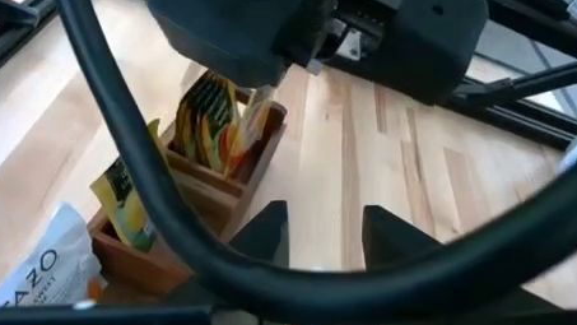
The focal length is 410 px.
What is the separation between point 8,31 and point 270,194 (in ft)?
0.881

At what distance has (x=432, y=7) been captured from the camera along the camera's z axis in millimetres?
178

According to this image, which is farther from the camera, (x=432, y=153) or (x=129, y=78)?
(x=432, y=153)

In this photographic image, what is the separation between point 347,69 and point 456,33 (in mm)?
353

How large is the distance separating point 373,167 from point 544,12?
62.1 cm

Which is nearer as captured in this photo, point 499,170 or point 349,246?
point 349,246

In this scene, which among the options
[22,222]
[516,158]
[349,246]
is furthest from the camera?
[516,158]

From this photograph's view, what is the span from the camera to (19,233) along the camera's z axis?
268 mm

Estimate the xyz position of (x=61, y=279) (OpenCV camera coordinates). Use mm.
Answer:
(-109, 56, 200)

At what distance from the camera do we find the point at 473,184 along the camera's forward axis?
0.462 metres

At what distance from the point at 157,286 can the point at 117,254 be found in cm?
3.1

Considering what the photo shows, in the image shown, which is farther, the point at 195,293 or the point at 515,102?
the point at 515,102

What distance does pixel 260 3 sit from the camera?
134mm

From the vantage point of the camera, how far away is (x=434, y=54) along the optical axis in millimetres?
170

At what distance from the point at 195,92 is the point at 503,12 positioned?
29.49 inches

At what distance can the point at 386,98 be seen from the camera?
1.694 feet

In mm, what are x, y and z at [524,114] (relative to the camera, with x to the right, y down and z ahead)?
(339, -70, 584)

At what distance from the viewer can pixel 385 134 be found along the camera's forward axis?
468mm

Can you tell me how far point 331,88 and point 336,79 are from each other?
0.022m

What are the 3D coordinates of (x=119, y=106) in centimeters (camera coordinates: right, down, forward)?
(-2.9, -1.0, 7.1)

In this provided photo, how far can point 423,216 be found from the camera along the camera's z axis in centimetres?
40.1

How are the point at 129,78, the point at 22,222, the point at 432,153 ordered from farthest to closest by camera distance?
the point at 432,153 > the point at 129,78 > the point at 22,222

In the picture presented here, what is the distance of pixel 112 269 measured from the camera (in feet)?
0.808
